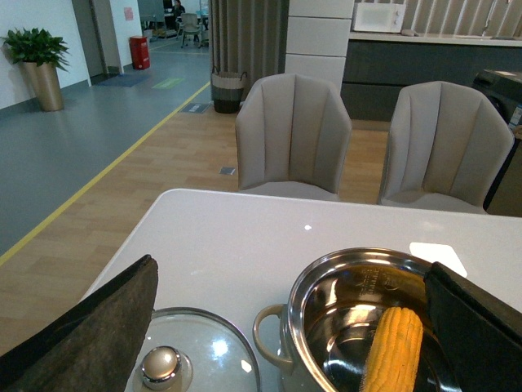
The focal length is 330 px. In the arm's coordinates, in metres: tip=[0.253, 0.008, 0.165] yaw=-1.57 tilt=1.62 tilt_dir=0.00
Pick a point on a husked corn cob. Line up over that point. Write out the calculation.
Husked corn cob: at (392, 363)
Spot straight below the gripper: below the image
Offset right in the image ≈ 0.127 m
Offset up in the image ≈ 0.125 m
Image right, in the arm's axes = (cos(yaw), sin(yaw)) = (cos(-1.57), sin(-1.57)) = (0.001, -1.000)
Image up, in the arm's axes = (-sin(yaw), cos(yaw)) = (1.000, 0.001)
Move = offset right × image right + offset up × image up = 0.127 × (0.001, -1.000) + 0.125 × (1.000, 0.001) = (0.125, -0.127) m
New position = tip + move = (0.253, 0.008) + (0.125, -0.127) = (0.378, -0.119) m
Distance to move = √(0.125² + (-0.127)²) = 0.178 m
Lined up before moving (within 0.02 m)? 0.178 ≥ 0.02, so no
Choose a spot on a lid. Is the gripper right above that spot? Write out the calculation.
Lid: at (194, 350)
Spot straight below the gripper: below the image
Offset right in the image ≈ -0.090 m
Offset up in the image ≈ 0.231 m
Image right, in the arm's axes = (cos(yaw), sin(yaw)) = (cos(-1.57), sin(-1.57)) = (0.001, -1.000)
Image up, in the arm's axes = (-sin(yaw), cos(yaw)) = (1.000, 0.001)
Move = offset right × image right + offset up × image up = -0.090 × (0.001, -1.000) + 0.231 × (1.000, 0.001) = (0.231, 0.090) m
New position = tip + move = (0.253, 0.008) + (0.231, 0.090) = (0.484, 0.098) m
Distance to move = √(0.231² + 0.090²) = 0.248 m
Lined up (within 0.02 m)? 0.248 ≥ 0.02, so no
